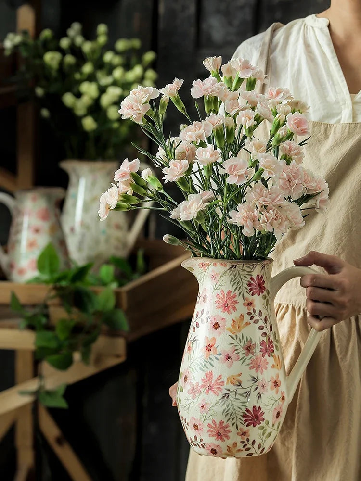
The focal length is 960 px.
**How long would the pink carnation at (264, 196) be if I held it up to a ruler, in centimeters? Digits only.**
4.8

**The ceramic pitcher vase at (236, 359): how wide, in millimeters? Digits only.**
166

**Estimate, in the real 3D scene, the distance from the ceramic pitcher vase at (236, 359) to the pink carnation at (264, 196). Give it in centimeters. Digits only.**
22.8

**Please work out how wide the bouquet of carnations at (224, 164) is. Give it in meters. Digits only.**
0.301

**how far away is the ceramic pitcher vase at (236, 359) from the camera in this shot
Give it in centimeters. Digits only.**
128.0

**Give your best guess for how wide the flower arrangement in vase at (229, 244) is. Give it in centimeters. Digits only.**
29.9

